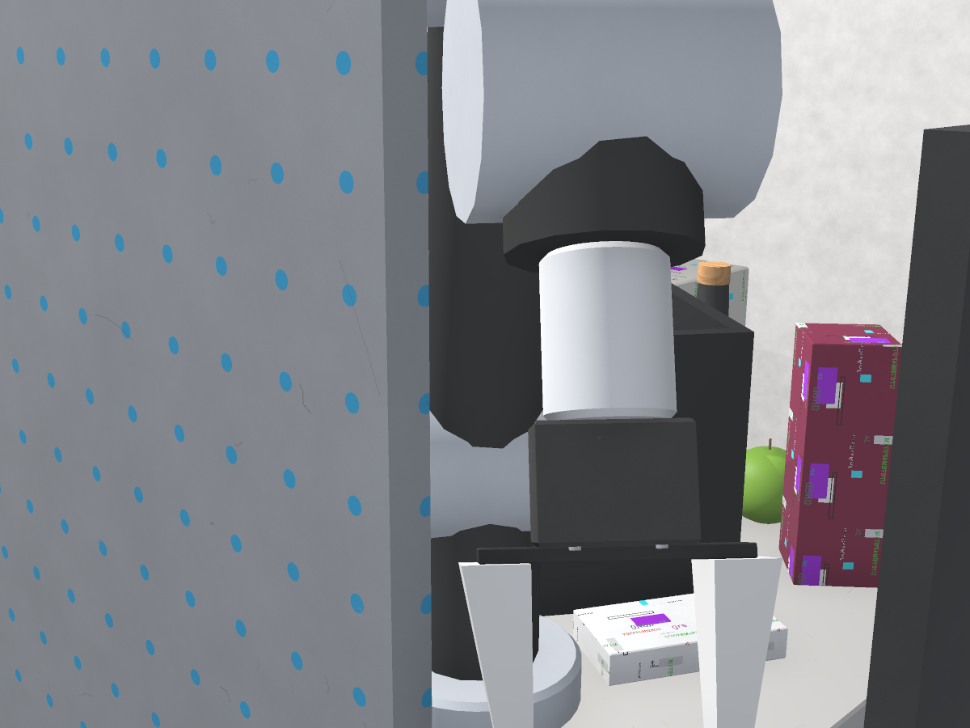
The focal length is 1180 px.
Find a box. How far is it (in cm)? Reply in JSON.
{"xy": [838, 453], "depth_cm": 93.6}
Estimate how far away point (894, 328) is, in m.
3.398
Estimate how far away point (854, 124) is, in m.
3.326
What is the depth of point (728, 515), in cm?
91.9
